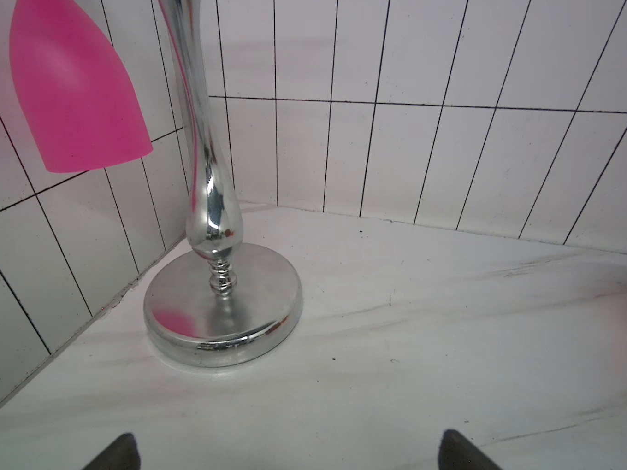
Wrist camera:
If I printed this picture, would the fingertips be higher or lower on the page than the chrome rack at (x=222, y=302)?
The fingertips are lower in the picture.
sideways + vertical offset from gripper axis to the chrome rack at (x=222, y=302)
Go 4.6 centimetres left and 6.9 centimetres down.
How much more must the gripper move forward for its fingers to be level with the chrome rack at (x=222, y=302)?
18.1 centimetres in the pointing direction.
